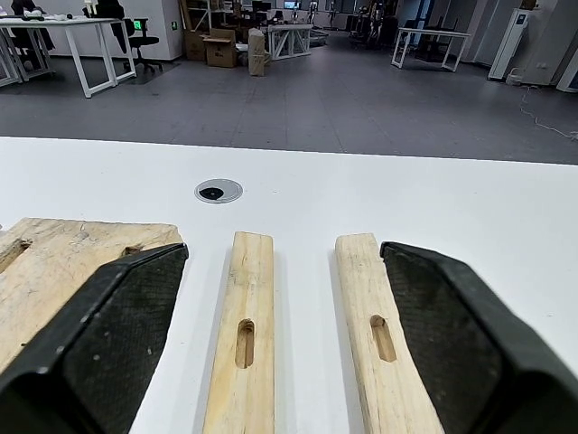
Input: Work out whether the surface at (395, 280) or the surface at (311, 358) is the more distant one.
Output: The surface at (311, 358).
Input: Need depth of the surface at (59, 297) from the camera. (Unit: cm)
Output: Roughly 18.2 cm.
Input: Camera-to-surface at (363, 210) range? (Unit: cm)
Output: Roughly 33.0 cm.
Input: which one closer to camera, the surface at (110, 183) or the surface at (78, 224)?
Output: The surface at (78, 224).
